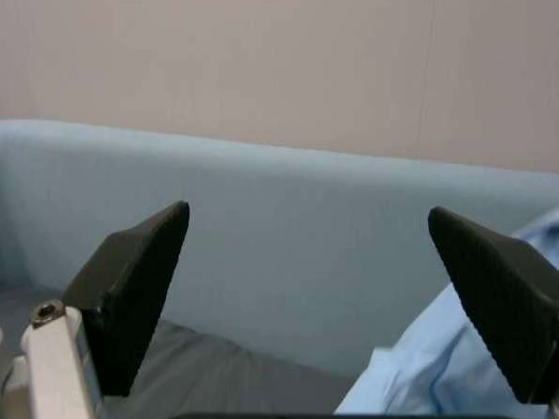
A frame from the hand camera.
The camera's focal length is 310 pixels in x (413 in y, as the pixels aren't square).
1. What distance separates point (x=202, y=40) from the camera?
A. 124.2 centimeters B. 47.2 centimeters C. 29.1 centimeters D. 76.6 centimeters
D
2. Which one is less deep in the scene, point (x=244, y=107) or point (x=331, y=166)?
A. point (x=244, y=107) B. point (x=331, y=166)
B
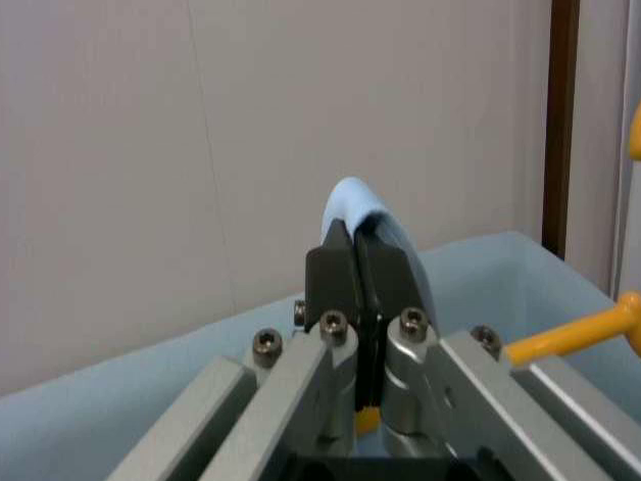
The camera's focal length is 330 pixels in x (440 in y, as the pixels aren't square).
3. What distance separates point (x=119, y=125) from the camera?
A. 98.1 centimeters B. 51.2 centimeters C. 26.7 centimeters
B
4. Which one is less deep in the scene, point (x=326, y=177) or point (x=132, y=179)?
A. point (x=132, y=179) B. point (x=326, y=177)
A
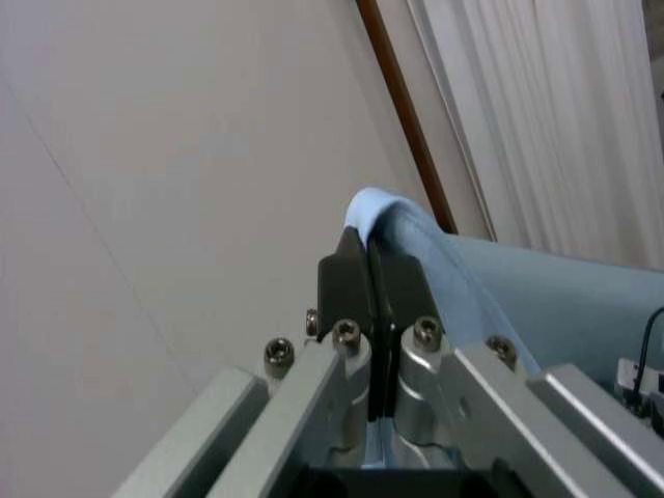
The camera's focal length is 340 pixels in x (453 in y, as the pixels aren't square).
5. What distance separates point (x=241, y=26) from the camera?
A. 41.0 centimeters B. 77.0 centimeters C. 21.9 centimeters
B
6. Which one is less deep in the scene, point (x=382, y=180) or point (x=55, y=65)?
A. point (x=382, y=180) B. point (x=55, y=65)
B
